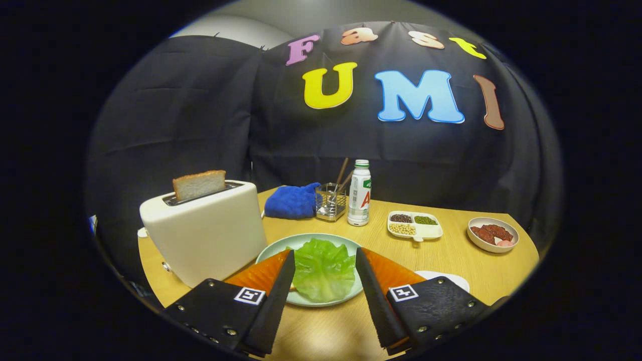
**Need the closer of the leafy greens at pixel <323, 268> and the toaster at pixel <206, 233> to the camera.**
The toaster.

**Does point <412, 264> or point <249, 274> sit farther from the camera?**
Point <412, 264>.

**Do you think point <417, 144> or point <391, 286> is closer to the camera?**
Point <391, 286>.

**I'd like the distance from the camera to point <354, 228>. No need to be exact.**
17 inches.

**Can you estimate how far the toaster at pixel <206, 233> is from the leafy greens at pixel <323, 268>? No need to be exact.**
7 inches.

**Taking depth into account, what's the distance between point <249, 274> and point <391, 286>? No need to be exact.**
4 inches.

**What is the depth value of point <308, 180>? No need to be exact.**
33 inches.

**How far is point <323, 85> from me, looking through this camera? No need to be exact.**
27 inches.

